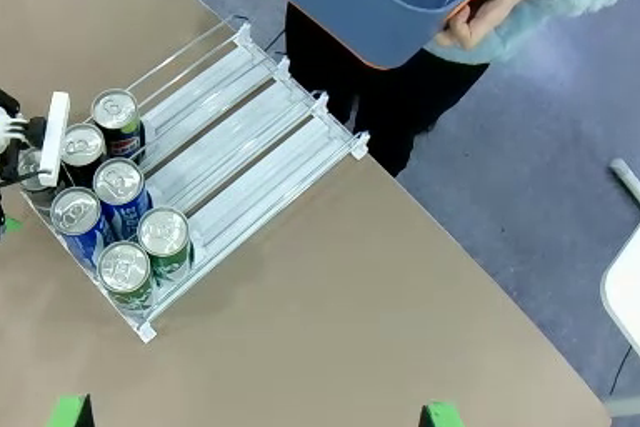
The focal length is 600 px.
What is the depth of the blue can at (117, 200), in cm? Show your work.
Actual size ≈ 4.9 cm
Endpoints: (102, 208), (146, 188)
Size in pixels = √((146 − 102)² + (208 − 188)²) = 48 px
Distance = focal length × actual size / size in pixels = 600 × 4.9 / 48 = 61.2 cm
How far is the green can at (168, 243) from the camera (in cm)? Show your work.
Actual size ≈ 4.6 cm
Endpoints: (144, 249), (190, 239)
Size in pixels = √((190 − 144)² + (249 − 239)²) = 47 px
Distance = focal length × actual size / size in pixels = 600 × 4.6 / 47 = 58.7 cm
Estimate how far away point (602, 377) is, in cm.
163.9
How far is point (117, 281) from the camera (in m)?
0.569
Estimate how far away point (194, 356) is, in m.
0.692
